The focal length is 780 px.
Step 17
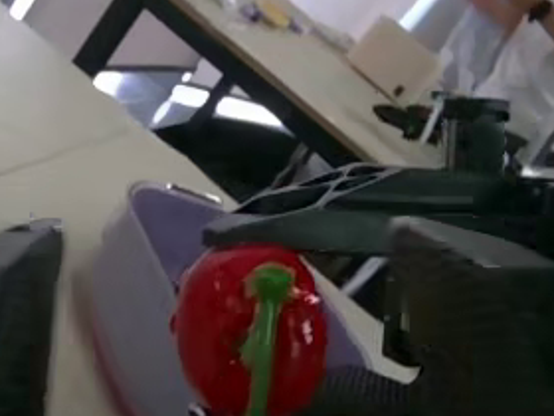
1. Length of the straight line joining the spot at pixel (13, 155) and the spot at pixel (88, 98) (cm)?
About 19.6 cm
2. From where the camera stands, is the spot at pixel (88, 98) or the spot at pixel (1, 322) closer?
The spot at pixel (1, 322)
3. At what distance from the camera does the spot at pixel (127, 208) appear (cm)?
About 41.2 cm
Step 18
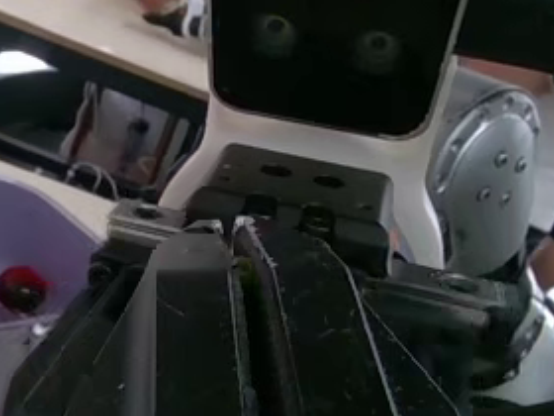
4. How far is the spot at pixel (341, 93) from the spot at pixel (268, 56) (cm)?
About 1.6 cm
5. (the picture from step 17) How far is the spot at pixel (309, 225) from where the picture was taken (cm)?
About 15.0 cm
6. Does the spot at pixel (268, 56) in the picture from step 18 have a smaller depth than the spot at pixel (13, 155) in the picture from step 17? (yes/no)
Yes
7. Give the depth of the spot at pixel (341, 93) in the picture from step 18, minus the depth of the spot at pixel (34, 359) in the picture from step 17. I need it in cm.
6.5 cm
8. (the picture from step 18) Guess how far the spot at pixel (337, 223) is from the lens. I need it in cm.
About 14.7 cm
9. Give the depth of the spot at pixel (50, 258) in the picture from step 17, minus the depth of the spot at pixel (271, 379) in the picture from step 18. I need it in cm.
2.9 cm
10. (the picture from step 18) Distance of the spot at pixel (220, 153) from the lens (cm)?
About 16.1 cm
